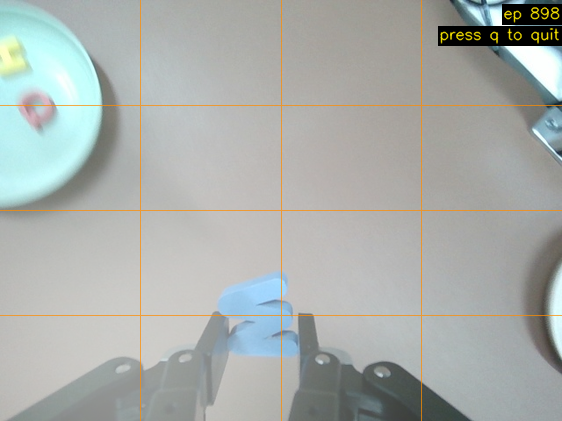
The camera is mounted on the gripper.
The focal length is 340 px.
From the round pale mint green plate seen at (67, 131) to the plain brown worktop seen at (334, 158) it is 11.1 in.
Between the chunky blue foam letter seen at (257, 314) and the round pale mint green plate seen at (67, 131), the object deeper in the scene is the round pale mint green plate.
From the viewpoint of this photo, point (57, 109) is 13.8 in away.
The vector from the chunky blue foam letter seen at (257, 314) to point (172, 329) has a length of 10.0 in.
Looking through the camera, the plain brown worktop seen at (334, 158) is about 14.8 in away.
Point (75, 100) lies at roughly 13.9 in from the camera.
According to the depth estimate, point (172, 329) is 14.1 in from the camera.
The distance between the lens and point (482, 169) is 15.2 in.
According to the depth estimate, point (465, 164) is 15.2 in from the camera.
